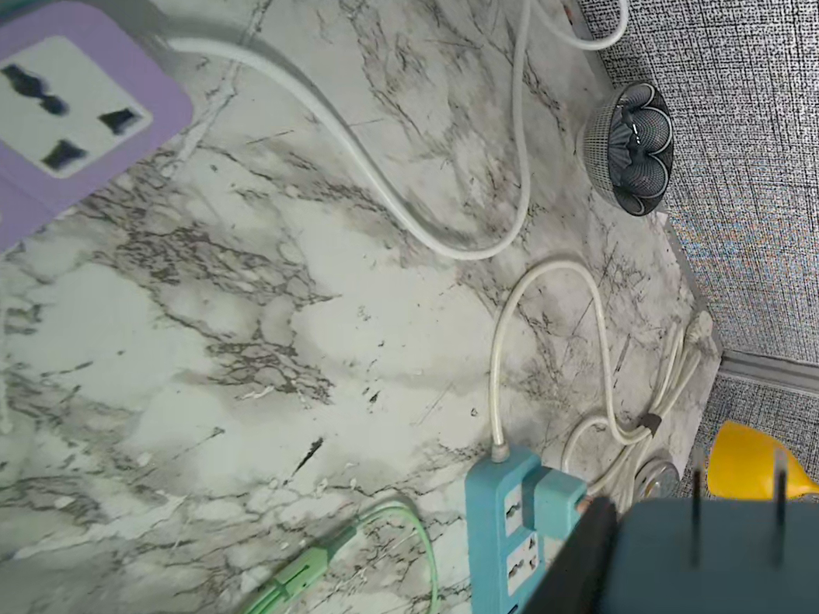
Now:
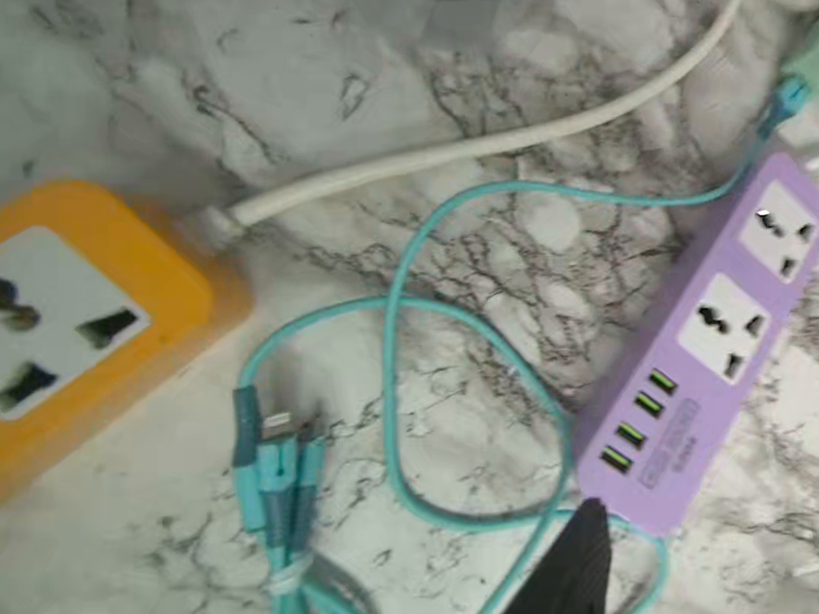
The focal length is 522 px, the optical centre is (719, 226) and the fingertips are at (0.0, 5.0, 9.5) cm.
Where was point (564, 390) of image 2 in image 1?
out of view
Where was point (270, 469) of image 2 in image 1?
out of view
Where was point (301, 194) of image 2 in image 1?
out of view
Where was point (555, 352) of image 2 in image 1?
out of view
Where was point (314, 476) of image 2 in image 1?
out of view
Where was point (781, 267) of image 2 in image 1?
[49, 154]
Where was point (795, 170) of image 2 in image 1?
[113, 36]
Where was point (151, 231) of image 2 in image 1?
out of view
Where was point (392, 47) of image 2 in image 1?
out of view
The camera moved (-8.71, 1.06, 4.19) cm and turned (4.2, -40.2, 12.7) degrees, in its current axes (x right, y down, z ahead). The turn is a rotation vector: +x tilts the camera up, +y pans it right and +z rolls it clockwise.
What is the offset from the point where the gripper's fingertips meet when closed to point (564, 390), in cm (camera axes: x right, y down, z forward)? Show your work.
Match in image 1: out of view, so can't triangulate
Depth ≈ 21.8 cm
Right of the camera ≈ -6.5 cm
Down from the camera ≈ 6.4 cm
From the fingertips = (right, down, depth) - fingertips = (-6.5, 6.4, 21.8) - (0.0, 5.0, 9.5) = (-6.5, 1.4, 12.3) cm
Between the fingers? no
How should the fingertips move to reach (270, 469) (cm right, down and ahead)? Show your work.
Match in image 1: out of view, so can't triangulate
Depth ≈ 15.9 cm
Right of the camera ≈ -13.8 cm
Down from the camera ≈ 6.9 cm
From the fingertips = (right, down, depth) - fingertips = (-13.8, 6.9, 15.9) - (0.0, 5.0, 9.5) = (-13.8, 1.9, 6.4) cm
Between the fingers? no
